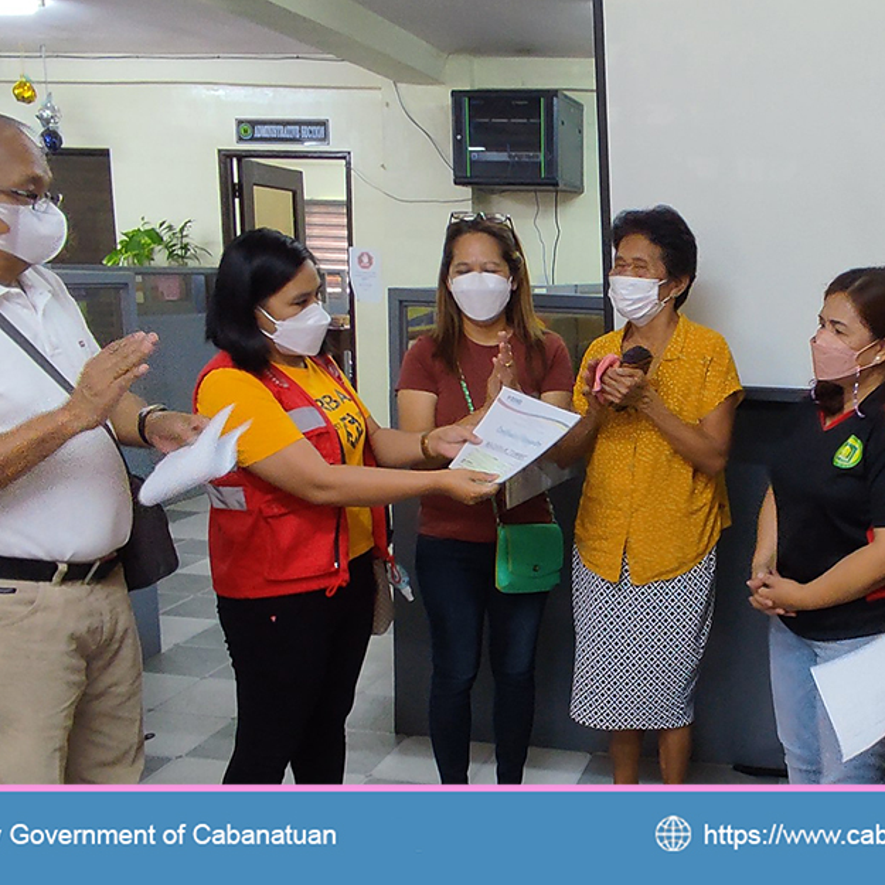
(1) The certificate document — depth? (Unit: metres) Number only.
Solution: 2.24
(2) Please tell me the depth of the green sling bag at pixel x=524, y=545 as seen from the camera. (Unit: metres) Number only.
Solution: 2.53
(3) Range to the black shoulder bag at pixel x=145, y=520? (Unit: metres) Number only.
Solution: 2.09
(4) Who's closer to the camera, the khaki trousers or point x=807, y=157?
Solution: khaki trousers
(5) Tell me the distance between the camera and point x=46, y=541. (Unit: metres) Number only.
Solution: 1.87
(6) Point x=653, y=695 or point x=871, y=717: which one is farther away from the camera?
Solution: point x=653, y=695
